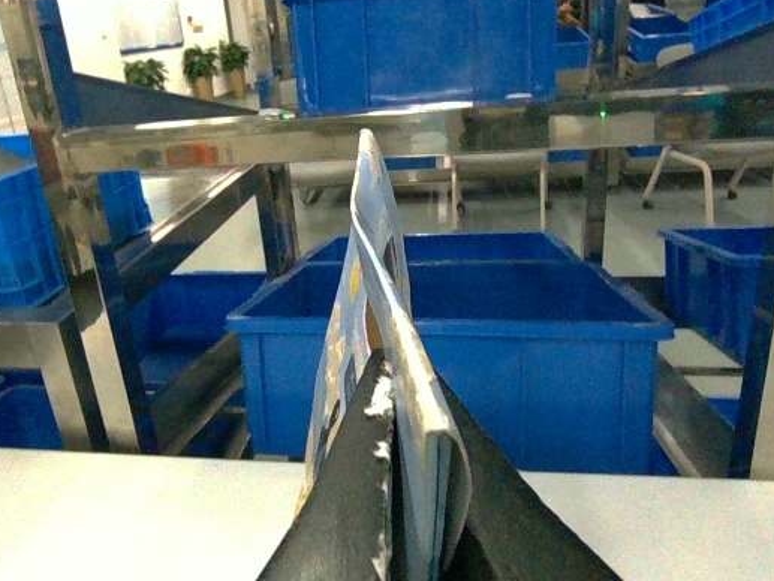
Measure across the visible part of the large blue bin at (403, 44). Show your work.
Actual span ≈ 32.5 cm
Opposite edges: (294, 54), (556, 30)
Span in the image = √((556 − 294)² + (54 − 30)²) = 263 px
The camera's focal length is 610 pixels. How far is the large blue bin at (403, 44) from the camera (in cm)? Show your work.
Depth = focal length × actual span ÷ span in the image = 610 × 32.5 ÷ 263 = 75.4 cm
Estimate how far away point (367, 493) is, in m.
0.067
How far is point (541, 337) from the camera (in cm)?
61.4
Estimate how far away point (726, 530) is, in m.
0.493
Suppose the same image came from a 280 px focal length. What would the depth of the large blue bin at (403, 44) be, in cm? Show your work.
Depth = focal length × actual span ÷ span in the image = 280 × 32.5 ÷ 263 = 34.6 cm
